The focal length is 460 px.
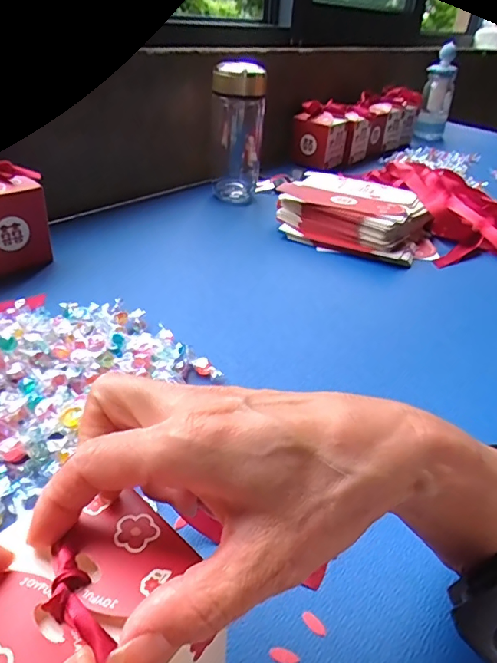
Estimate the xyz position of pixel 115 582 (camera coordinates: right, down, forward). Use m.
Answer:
(-0.045, 0.086, 0.156)

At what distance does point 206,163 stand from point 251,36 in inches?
21.43

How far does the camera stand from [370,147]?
41.62 inches

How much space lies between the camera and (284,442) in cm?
14.8

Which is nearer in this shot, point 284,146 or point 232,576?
point 232,576

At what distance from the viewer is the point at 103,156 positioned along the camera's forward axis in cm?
69.4

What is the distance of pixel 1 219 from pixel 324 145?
0.652 meters

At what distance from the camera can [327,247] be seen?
61.4 cm

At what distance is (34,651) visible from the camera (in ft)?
0.461

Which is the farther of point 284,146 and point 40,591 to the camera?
point 284,146

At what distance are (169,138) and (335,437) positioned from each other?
67.3 cm

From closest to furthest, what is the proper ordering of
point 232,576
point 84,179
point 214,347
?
point 232,576 < point 214,347 < point 84,179

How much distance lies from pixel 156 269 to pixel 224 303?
11.4 cm

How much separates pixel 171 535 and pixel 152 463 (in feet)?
0.149

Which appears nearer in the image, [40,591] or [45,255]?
[40,591]

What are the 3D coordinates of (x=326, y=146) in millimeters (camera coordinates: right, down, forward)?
(155, -369, 910)

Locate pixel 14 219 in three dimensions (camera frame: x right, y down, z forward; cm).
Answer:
(-24.3, -11.6, 47.4)

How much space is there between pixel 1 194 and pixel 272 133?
0.803 m

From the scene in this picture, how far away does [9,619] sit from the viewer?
0.146 meters

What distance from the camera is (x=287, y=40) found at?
100.8 cm

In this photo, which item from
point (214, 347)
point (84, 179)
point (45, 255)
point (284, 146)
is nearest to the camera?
point (214, 347)

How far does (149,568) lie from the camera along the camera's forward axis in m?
0.160

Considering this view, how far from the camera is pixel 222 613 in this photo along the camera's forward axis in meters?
0.138
